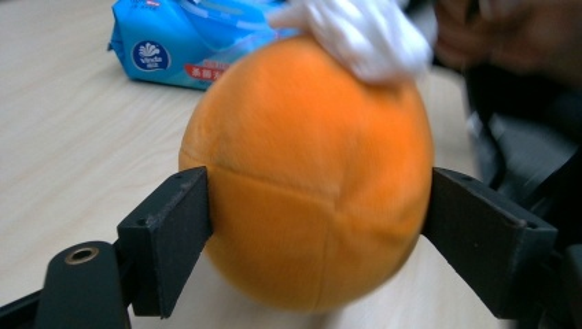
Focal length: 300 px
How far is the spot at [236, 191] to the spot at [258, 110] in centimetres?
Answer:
About 2.4 cm.
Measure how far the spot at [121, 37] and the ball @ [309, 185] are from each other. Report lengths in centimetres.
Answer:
About 26.8 cm.
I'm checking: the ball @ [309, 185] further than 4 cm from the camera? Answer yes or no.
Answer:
Yes.
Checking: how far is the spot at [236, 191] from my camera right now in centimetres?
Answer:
About 8.5 cm.
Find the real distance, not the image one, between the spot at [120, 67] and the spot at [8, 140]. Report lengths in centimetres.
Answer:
About 12.4 cm.
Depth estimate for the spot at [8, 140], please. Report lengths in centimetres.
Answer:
About 22.0 cm.
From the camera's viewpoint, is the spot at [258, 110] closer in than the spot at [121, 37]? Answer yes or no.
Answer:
Yes.
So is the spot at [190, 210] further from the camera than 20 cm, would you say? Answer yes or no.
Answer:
No.
